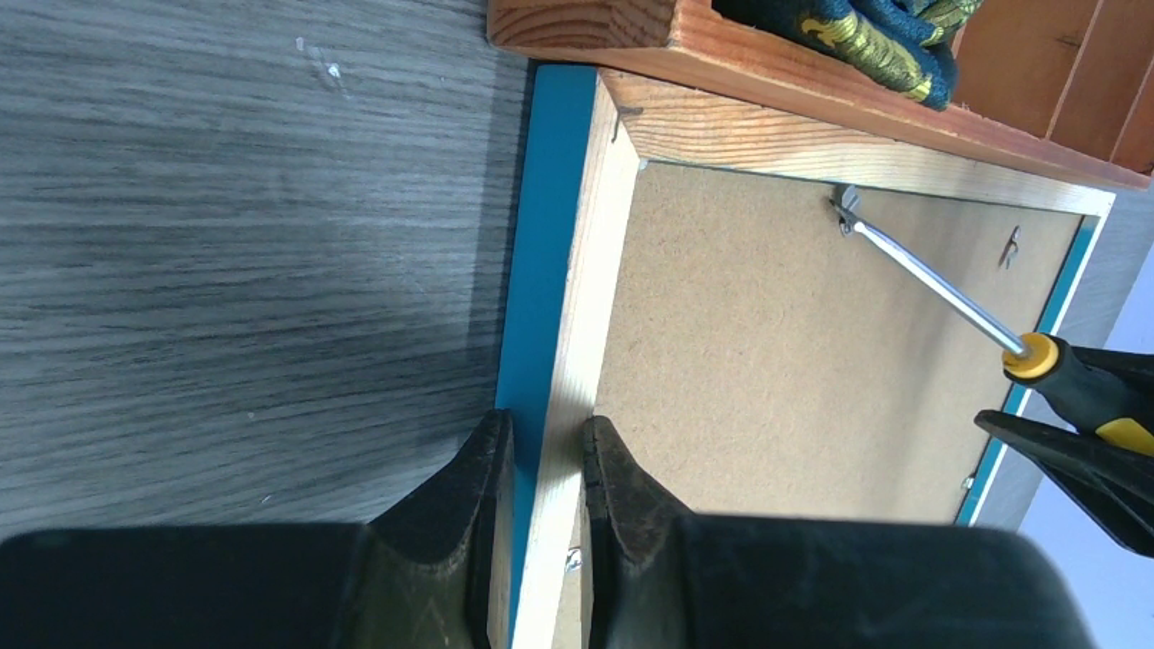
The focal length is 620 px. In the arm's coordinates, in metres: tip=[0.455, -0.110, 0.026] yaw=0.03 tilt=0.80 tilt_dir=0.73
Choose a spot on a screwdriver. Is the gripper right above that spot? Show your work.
Screwdriver: pixel (1085, 393)
Going straight down, the gripper lands at: (521, 408)
Offset right in the image ~ 0.193 m
Offset up in the image ~ -0.026 m, after correcting for the viewing angle (in raw pixels, the point is above the landing spot)
Image right, in the arm's axes = (cos(yaw), sin(yaw)) = (cos(0.03), sin(0.03)) = (1.000, 0.030)
Image up, in the arm's axes = (-sin(yaw), cos(yaw)) = (-0.030, 1.000)
Move = offset right * image right + offset up * image up = 0.193 * (1.000, 0.030) + (-0.026) * (-0.030, 1.000) = (0.194, -0.020) m
Goal = tip + move = (0.455, -0.110) + (0.194, -0.020) = (0.649, -0.130) m
Length of the move = sqrt(0.194**2 + (-0.020)**2) = 0.195 m
Lined up (within 0.02 m)? 0.195 >= 0.02, so no
